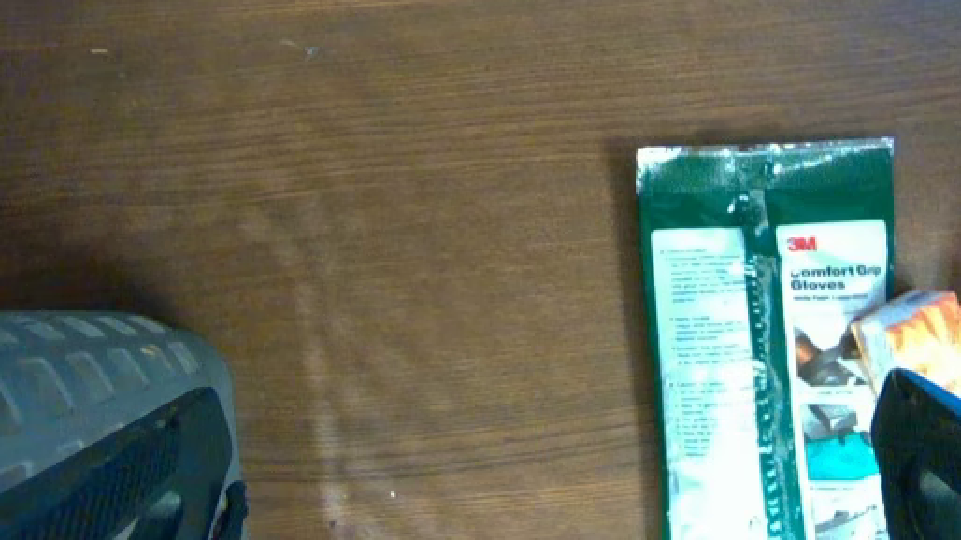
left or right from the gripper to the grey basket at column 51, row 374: left
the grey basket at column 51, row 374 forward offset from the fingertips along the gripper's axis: 10.1 centimetres
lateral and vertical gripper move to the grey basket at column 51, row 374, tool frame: 18.0 centimetres left, 8.2 centimetres down
